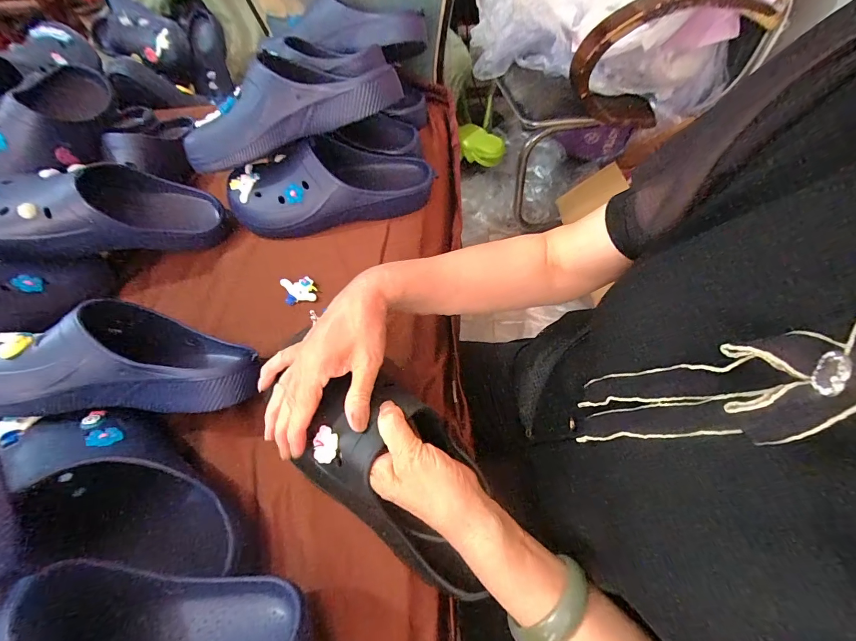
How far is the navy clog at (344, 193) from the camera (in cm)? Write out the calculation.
Edges: (230, 209), (431, 167)
Actual size ≈ 29.0 cm
Size in the image = √((431 − 230)² + (209 − 167)²) = 205 px
Focal length ≈ 370 px
Distance = focal length × actual size / size in the image = 370 × 29.0 / 205 = 52.3 cm
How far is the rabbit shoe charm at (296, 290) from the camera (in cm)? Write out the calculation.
Edges: (280, 286), (317, 286)
Actual size ≈ 4.6 cm
Size in the image = 317 − 280 = 37 px
Distance = focal length × actual size / size in the image = 370 × 4.6 / 37 = 46.0 cm
